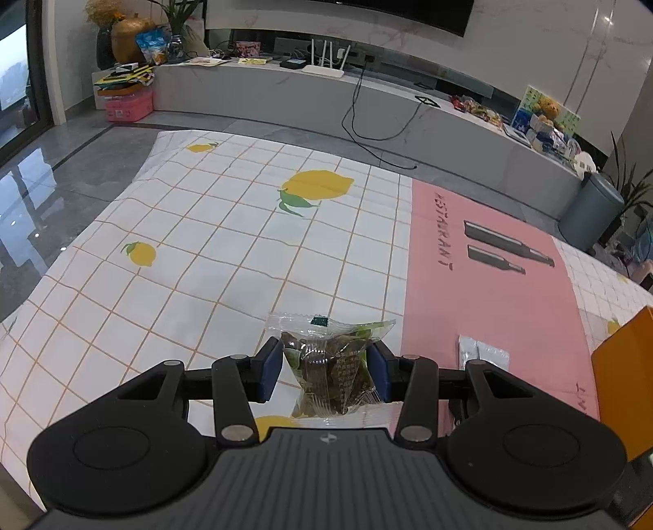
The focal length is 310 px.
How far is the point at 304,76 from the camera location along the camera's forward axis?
118.1 cm

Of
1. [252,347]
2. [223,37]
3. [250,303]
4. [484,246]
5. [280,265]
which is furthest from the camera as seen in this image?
[223,37]

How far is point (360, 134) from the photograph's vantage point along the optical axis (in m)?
1.339

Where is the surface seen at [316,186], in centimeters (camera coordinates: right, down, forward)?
(-1.4, -11.7, 40.5)

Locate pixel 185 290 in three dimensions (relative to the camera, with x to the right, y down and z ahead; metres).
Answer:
(-0.133, 0.017, 0.266)

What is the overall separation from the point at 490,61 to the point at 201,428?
1716mm

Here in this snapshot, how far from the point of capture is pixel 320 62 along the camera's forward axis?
1268 mm

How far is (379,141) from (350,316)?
127.1cm

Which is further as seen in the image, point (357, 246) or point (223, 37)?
point (223, 37)

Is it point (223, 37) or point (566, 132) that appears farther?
point (223, 37)

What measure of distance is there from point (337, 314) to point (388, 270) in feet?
0.275

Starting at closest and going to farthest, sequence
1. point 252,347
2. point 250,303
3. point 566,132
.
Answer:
point 252,347
point 250,303
point 566,132

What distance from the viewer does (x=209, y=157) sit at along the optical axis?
419 millimetres

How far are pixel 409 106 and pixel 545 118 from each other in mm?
744

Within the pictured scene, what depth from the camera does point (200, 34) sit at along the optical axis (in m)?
1.227

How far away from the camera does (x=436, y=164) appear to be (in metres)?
1.347

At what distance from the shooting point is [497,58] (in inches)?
41.45

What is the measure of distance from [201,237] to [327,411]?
0.243m

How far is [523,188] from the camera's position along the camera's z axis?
1284mm

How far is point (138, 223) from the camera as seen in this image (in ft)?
1.022

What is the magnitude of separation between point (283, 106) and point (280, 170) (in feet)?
3.662

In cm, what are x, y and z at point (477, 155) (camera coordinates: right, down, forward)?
(71.2, -55.7, 124.7)

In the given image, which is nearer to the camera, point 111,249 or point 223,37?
point 111,249
